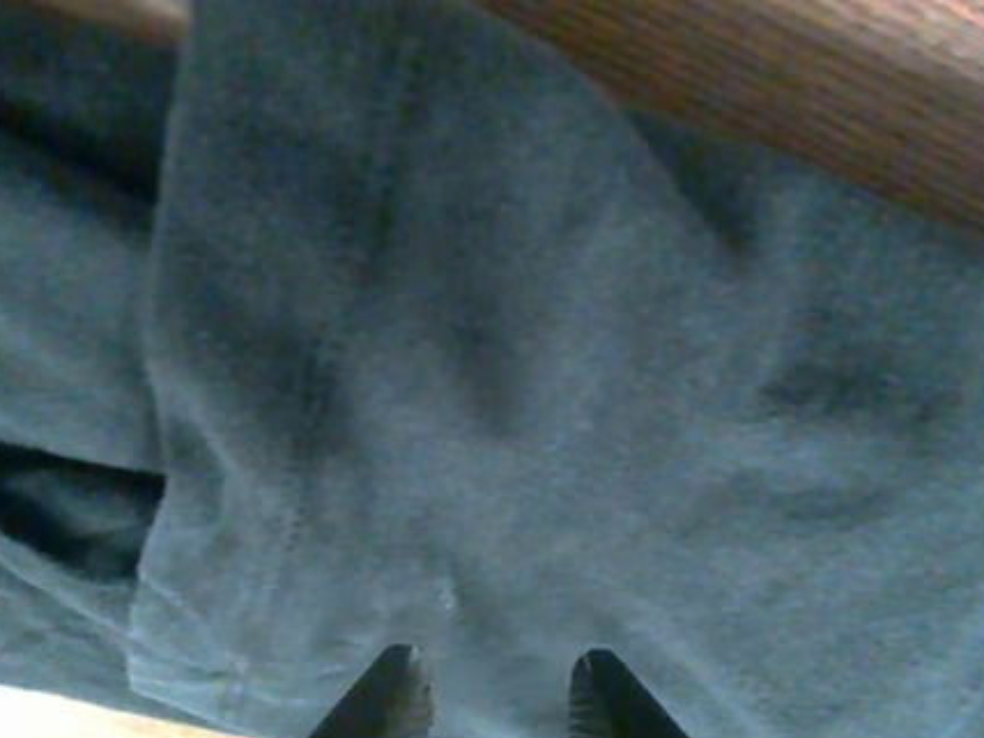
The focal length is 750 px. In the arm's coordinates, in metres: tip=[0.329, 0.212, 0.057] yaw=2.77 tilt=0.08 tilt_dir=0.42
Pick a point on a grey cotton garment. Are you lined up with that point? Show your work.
Grey cotton garment: at (437, 359)
Where the gripper would land: (513, 440)
Offset right in the picture ≈ -0.015 m
Offset up in the picture ≈ 0.017 m
Picture right, in the arm's axes = (cos(yaw), sin(yaw)) = (cos(2.77), sin(2.77)) = (-0.932, 0.363)
Picture up, in the arm's axes = (-sin(yaw), cos(yaw)) = (-0.363, -0.932)
Move = offset right × picture right + offset up × picture up = -0.015 × (-0.932, 0.363) + 0.017 × (-0.363, -0.932) = (0.008, -0.021) m
Target = tip + move = (0.329, 0.212) + (0.008, -0.021) = (0.337, 0.191) m
Length of the move = √(0.008² + (-0.021)²) = 0.022 m
Lined up (within 0.02 m)? 0.022 ≥ 0.02, so no
